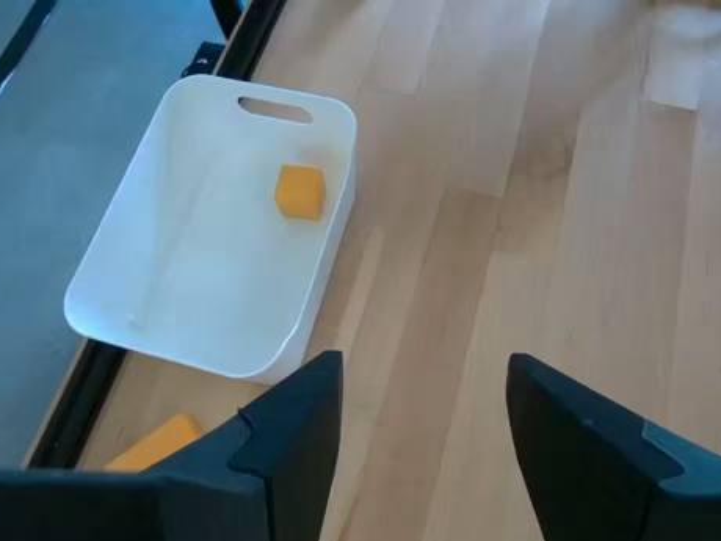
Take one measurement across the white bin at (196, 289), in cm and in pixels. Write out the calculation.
True span: about 21.2 cm
Opposite edges: (173, 361), (262, 84)
Span in the image = sqrt((262 - 173)^2 + (361 - 84)^2) = 291 px
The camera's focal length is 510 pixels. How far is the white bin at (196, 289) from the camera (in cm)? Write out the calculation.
Depth = focal length * true span / span in the image = 510 * 21.2 / 291 = 37.2 cm
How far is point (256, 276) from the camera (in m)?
0.397
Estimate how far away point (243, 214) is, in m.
0.416
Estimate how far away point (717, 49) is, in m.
0.453
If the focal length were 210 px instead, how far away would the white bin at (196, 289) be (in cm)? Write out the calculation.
Depth = focal length * true span / span in the image = 210 * 21.2 / 291 = 15.3 cm
